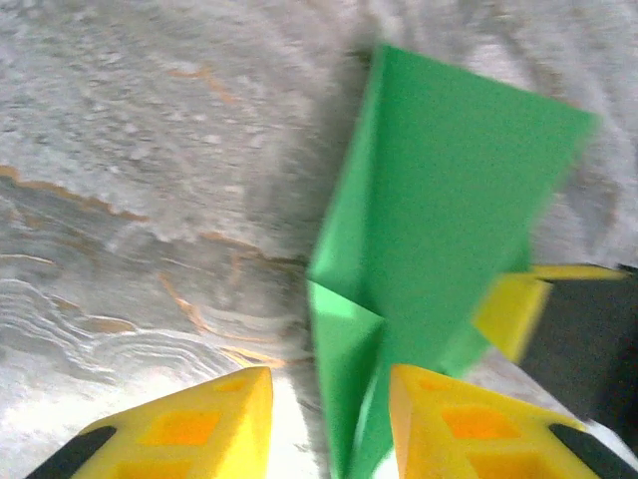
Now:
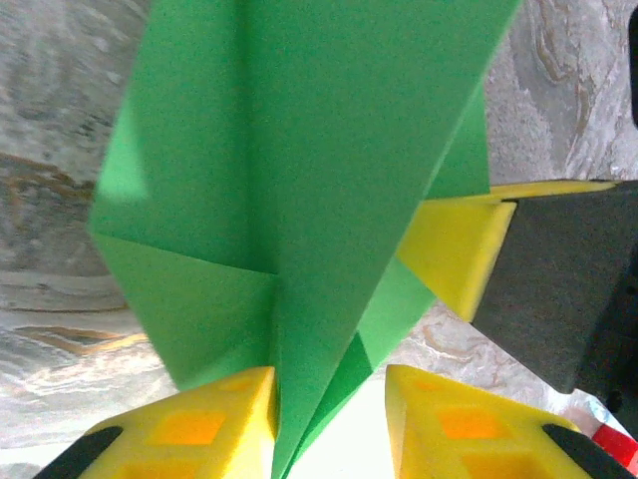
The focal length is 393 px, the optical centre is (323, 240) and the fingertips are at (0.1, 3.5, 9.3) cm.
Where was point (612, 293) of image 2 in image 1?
[619, 352]
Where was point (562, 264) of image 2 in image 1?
[585, 328]
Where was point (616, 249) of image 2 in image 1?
[623, 321]
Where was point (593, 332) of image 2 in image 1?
[606, 380]
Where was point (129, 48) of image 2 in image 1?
[306, 179]
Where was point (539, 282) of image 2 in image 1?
[568, 340]
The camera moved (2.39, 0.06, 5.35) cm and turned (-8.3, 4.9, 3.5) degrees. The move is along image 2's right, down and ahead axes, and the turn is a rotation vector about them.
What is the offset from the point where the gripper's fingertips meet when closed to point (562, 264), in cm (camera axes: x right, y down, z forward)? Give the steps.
Match in image 1: (585, 328)
Lens distortion: small, but the point shifts too little to triangulate reliably
Estimated depth ≈ 10.1 cm
Right of the camera = (x - centre x) × depth / focal length = (562 - 323) × 10.1 / 393 = 6.1 cm
Down from the camera = (y - centre y) × depth / focal length = (264 - 240) × 10.1 / 393 = 0.6 cm
Offset = (right, down, depth) - fingertips = (6.1, 0.6, 10.1) - (0.1, 3.5, 9.3) = (6.0, -2.9, 0.8) cm
Between the fingers? no
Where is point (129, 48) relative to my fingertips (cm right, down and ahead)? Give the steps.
Match in image 1: (306, 179)
Lens distortion: small
With the camera's turn undone = (306, 179) rotated by (8.3, -4.9, -3.5) degrees = (265, 120)
Shift in x = 265 - 129 = 136 px
Pixels from centre = 265 - 323 = -58 px
Depth = (focal length × move right - pixels from centre × move ahead) / shift = (393 × 2.39 - (-58) × 5.35) / 136 = (939.27 - (-310.3)) / 136 = 1249.57 / 136 = 9.2 cm
Right of the camera = (x - centre x) × depth / focal length = (129 - 323) × 9.2 / 393 = -4.5 cm
Down from the camera = (y - centre y) × depth / focal length = (48 - 240) × 9.2 / 393 = -4.5 cm
Offset = (right, down, depth) - fingertips = (-4.5, -4.5, 9.2) - (0.1, 3.5, 9.3) = (-4.6, -8.0, -0.1) cm
Between the fingers? no
